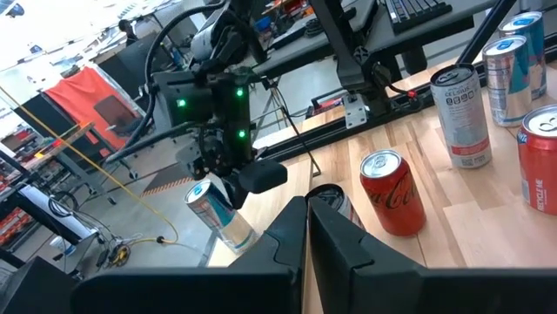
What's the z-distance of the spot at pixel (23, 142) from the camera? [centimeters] 417.5cm.
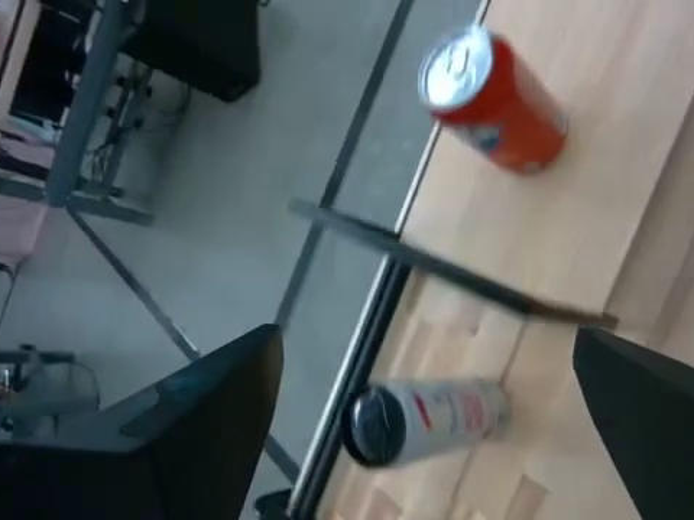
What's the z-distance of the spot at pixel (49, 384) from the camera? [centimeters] 315.6cm.
